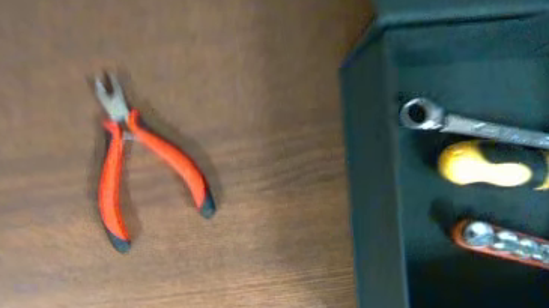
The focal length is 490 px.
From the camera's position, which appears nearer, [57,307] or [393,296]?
[393,296]

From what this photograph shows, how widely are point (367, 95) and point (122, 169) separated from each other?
0.158m

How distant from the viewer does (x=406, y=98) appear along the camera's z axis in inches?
12.94

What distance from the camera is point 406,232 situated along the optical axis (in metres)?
0.323

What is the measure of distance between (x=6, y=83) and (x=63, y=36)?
0.157ft

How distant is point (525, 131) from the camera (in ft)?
1.074

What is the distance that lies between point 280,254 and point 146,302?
9.3cm

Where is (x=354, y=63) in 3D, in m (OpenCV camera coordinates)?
(0.046, -0.053, 0.299)

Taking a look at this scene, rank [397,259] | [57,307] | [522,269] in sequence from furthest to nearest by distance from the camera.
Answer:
[522,269] → [57,307] → [397,259]

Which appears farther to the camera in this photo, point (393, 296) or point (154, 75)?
point (154, 75)

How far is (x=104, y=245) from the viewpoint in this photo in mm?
305

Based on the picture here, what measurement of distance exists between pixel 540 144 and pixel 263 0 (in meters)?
0.199

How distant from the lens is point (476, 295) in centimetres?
32.5

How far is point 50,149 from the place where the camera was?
0.306 meters

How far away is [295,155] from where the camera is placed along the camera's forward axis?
32.2cm

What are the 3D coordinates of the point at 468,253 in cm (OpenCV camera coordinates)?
(12.6, 6.5, 32.6)

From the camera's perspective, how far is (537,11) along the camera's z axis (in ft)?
0.836
